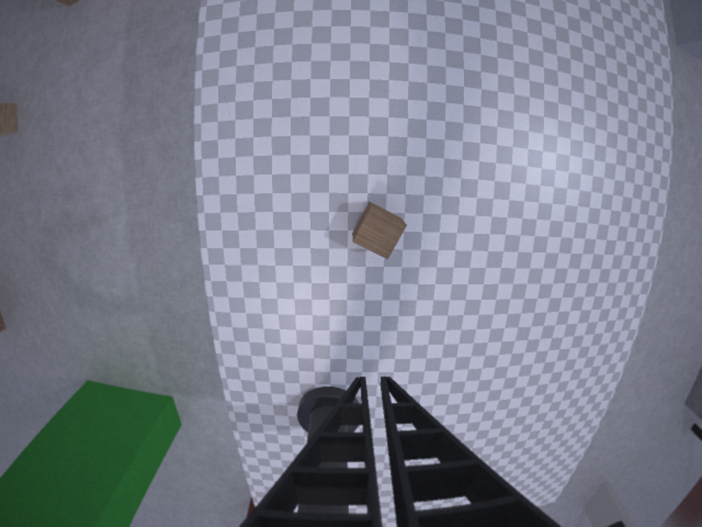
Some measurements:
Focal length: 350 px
(1) how far point column 321, row 161 from the block at column 378, row 231
A. 1.1 in B. 2.5 in C. 1.6 in D. 3.9 in
Solution: D. 3.9 in
(2) Based on this photo, what's the distance between point column 415, row 118 and point column 305, row 180?
A. 2.8 in B. 5.5 in
Solution: B. 5.5 in
(3) Which is at less depth: the block at column 378, row 231 or point column 683, row 261?
A. point column 683, row 261 B. the block at column 378, row 231
Solution: B. the block at column 378, row 231
(4) Is point column 467, row 228 set back farther from the camera than point column 630, row 370?
A. Yes B. No
Solution: B. No
(5) How far is point column 305, row 180 from where the picture was taken?
A. 14.7 in B. 23.6 in
Solution: A. 14.7 in
(6) How far is point column 415, row 118 from where the picture was taken?
A. 13.8 in B. 55.0 in C. 109.8 in D. 27.6 in
Solution: A. 13.8 in
(7) depth from camera for point column 321, row 161
A. 14.4 in B. 7.2 in
Solution: A. 14.4 in
